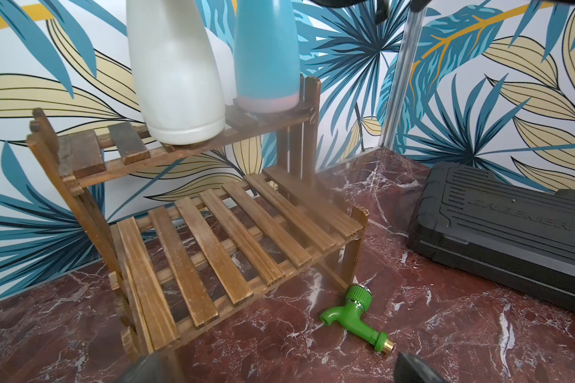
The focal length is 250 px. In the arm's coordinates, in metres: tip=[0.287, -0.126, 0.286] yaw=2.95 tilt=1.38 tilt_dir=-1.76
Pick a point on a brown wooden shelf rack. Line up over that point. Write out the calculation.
Brown wooden shelf rack: pixel (214, 241)
Where the gripper would land: below the picture
Error right in the picture ≈ -0.082 m
Error up in the picture ≈ 0.198 m
Picture right, in the arm's axes = (cos(yaw), sin(yaw)) = (cos(2.95), sin(2.95)) = (-0.982, 0.190)
Picture up, in the arm's axes = (-sin(yaw), cos(yaw)) = (-0.190, -0.982)
Move = error right × picture right + error up × picture up = -0.082 × (-0.982, 0.190) + 0.198 × (-0.190, -0.982) = (0.043, -0.210) m
Goal = tip + move = (0.287, -0.126) + (0.043, -0.210) = (0.330, -0.336) m
Distance to move = √(0.043² + (-0.210)²) = 0.214 m
Lined up before moving (within 0.02 m)? 0.214 ≥ 0.02, so no
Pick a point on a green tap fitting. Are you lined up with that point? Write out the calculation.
Green tap fitting: pixel (353, 314)
Where the gripper would land: below the picture
Error right in the picture ≈ 0.118 m
Error up in the picture ≈ 0.181 m
Picture right, in the arm's axes = (cos(yaw), sin(yaw)) = (cos(2.95), sin(2.95)) = (-0.982, 0.190)
Picture up, in the arm's axes = (-sin(yaw), cos(yaw)) = (-0.190, -0.982)
Move = error right × picture right + error up × picture up = 0.118 × (-0.982, 0.190) + 0.181 × (-0.190, -0.982) = (-0.150, -0.155) m
Goal = tip + move = (0.287, -0.126) + (-0.150, -0.155) = (0.137, -0.281) m
Distance to move = √((-0.150)² + (-0.155)²) = 0.216 m
Lined up (within 0.02 m)? 0.216 ≥ 0.02, so no
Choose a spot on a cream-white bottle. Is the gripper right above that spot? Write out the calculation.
Cream-white bottle: pixel (175, 77)
Where the gripper would land: below the picture
Error right in the picture ≈ -0.087 m
Error up in the picture ≈ 0.199 m
Picture right, in the arm's axes = (cos(yaw), sin(yaw)) = (cos(2.95), sin(2.95)) = (-0.982, 0.190)
Picture up, in the arm's axes = (-sin(yaw), cos(yaw)) = (-0.190, -0.982)
Move = error right × picture right + error up × picture up = -0.087 × (-0.982, 0.190) + 0.199 × (-0.190, -0.982) = (0.048, -0.212) m
Goal = tip + move = (0.287, -0.126) + (0.048, -0.212) = (0.335, -0.338) m
Distance to move = √(0.048² + (-0.212)²) = 0.217 m
Lined up (within 0.02 m)? 0.217 ≥ 0.02, so no
